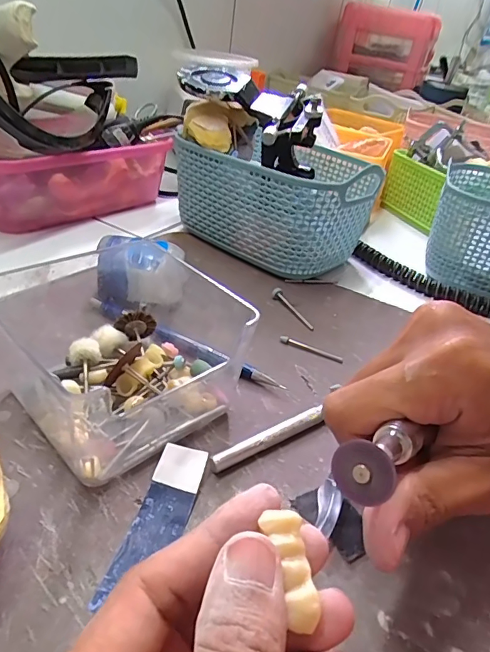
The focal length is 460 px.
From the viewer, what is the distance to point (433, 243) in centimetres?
40.2

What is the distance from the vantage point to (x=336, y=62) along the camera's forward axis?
39.13 inches

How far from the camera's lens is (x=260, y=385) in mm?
267

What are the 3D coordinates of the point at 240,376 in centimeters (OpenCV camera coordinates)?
(-0.2, 2.9, 26.9)

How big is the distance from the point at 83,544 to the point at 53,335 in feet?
0.455

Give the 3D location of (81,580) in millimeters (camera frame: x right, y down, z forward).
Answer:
(-59, 92, 168)

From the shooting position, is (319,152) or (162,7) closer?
(319,152)

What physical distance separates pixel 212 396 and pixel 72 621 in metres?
0.112

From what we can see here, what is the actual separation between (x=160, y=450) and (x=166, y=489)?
20 millimetres

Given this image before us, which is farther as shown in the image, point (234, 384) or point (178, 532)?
point (234, 384)

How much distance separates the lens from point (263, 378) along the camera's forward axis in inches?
10.44

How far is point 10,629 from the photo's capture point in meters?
0.152

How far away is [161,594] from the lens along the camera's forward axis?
11.8 cm

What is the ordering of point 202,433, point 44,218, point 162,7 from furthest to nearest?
point 162,7
point 44,218
point 202,433

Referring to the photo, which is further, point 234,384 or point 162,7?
point 162,7

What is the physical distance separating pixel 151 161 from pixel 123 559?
1.228 feet

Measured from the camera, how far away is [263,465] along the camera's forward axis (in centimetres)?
22.0

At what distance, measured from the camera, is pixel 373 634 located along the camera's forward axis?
0.166 meters

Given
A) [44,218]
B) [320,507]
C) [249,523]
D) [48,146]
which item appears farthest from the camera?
[44,218]

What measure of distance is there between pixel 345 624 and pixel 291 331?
21.0 cm

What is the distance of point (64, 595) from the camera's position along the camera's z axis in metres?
0.163

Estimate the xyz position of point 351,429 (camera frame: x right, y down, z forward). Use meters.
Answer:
(0.038, 0.037, 0.166)

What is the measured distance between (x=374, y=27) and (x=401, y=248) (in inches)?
29.66
